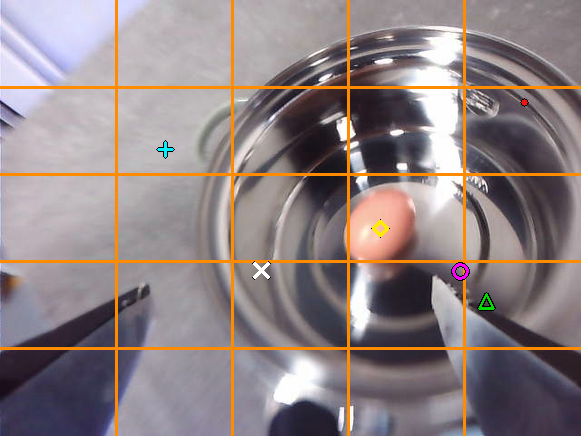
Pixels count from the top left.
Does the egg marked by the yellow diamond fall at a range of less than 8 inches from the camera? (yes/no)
No
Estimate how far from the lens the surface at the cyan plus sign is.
~19.6 inches
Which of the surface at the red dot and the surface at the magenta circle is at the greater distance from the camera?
The surface at the magenta circle
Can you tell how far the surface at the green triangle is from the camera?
~10.9 inches
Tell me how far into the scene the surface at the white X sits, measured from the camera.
~11.7 inches
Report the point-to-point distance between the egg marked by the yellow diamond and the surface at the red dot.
~4.3 inches
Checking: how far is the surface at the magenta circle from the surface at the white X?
~5.7 inches
